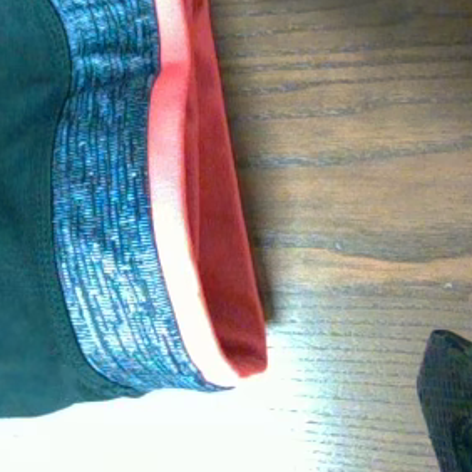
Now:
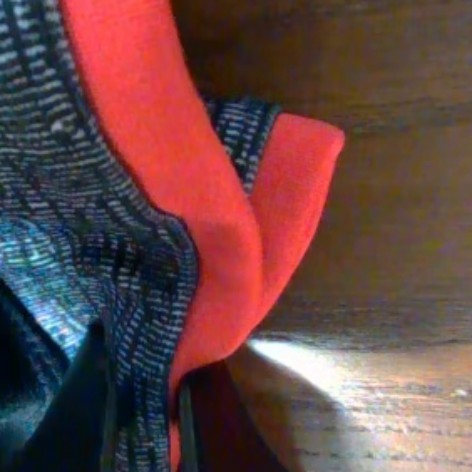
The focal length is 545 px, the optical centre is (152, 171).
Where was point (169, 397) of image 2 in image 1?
on the gripper
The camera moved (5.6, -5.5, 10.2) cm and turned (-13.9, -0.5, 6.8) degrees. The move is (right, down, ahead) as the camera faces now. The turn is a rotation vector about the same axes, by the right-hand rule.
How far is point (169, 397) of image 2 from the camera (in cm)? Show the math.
Same point in image 1: it moves with the camera, so can't triangulate
Depth ~ 7.3 cm
